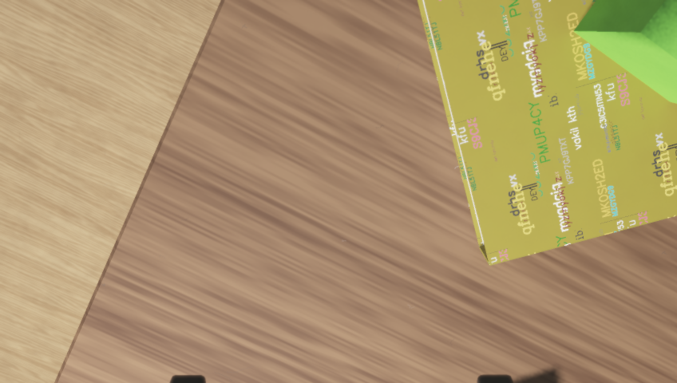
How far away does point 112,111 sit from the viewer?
0.966 metres

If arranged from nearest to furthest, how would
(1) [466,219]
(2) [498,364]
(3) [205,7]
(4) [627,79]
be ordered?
(4) [627,79]
(1) [466,219]
(2) [498,364]
(3) [205,7]

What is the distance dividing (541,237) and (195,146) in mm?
157

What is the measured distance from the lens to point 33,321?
1096 mm

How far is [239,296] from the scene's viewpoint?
0.861ft

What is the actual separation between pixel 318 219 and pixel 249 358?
0.084 meters

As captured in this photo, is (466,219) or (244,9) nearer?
(244,9)

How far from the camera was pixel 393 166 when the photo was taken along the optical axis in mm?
242

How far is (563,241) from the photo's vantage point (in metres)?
0.231

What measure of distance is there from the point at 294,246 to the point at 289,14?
4.12 inches

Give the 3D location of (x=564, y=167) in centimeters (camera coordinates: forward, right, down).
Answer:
(22.1, 9.3, -1.0)

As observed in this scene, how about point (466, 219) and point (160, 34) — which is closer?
point (466, 219)

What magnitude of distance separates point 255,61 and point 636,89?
6.10 inches

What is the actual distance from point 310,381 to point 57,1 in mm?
893

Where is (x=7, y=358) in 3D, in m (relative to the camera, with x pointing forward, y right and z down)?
(1.123, -0.692, 0.350)

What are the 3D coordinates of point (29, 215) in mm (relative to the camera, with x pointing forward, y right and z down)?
(1028, -592, 47)

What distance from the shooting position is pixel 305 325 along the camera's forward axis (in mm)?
267

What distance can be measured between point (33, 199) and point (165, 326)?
899 mm

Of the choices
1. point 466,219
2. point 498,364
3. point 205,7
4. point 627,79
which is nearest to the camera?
point 627,79

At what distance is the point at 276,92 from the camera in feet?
0.765

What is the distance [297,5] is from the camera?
0.222 m

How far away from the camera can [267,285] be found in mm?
261
